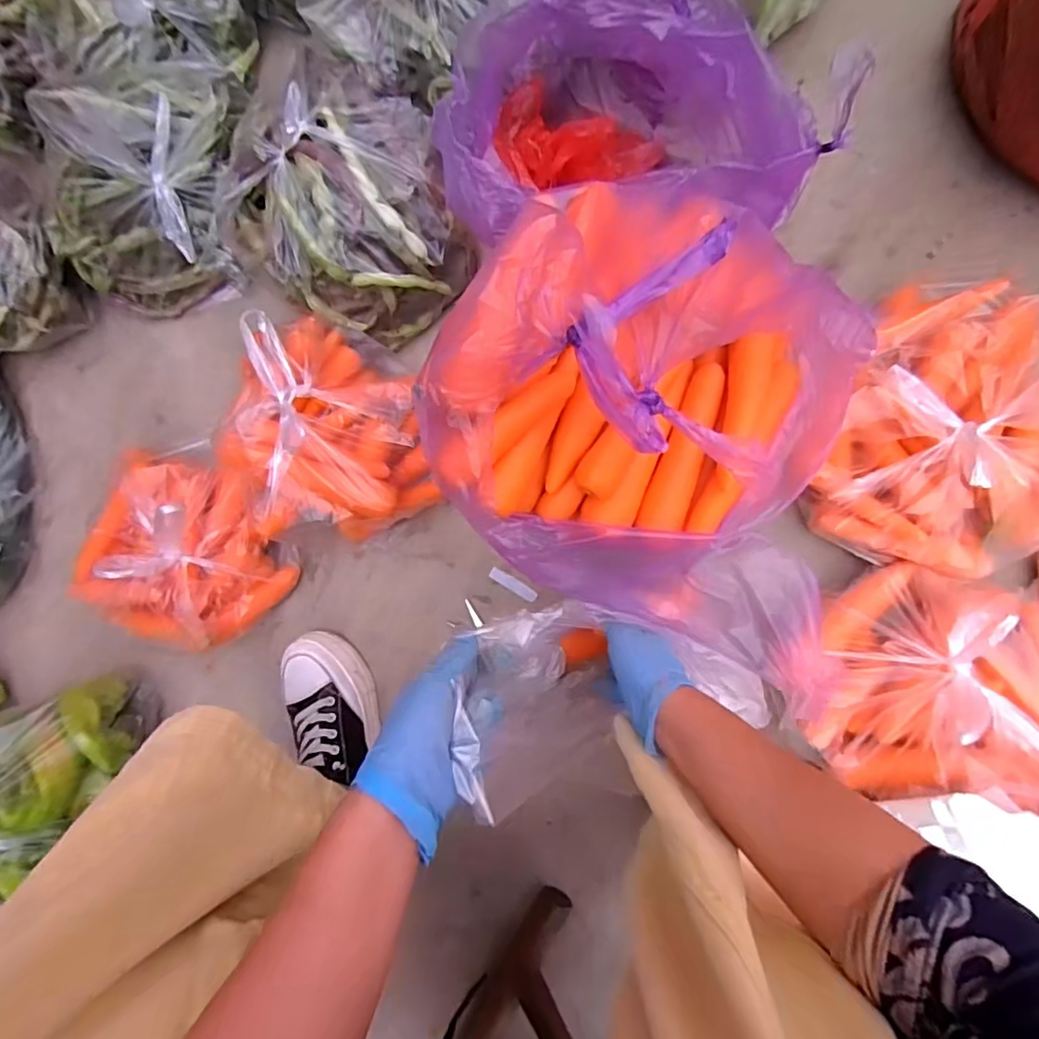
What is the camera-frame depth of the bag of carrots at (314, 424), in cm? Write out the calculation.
Edge pixels: (261, 311), (262, 535)
Actual span parallel to the image plane ~ 24.0 cm
Span in the image = sqrt((262 - 261)**2 + (535 - 311)**2) = 224 px
Focal length ~ 570 px
Depth = focal length * actual span / span in the image = 570 * 24.0 / 224 = 61.1 cm
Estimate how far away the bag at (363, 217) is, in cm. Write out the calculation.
Edge pixels: (232, 140), (475, 268)
Actual span parallel to the image plane ~ 29.6 cm
Span in the image = sqrt((475 - 232)**2 + (268 - 140)**2) = 275 px
Depth = focal length * actual span / span in the image = 570 * 29.6 / 275 = 61.4 cm
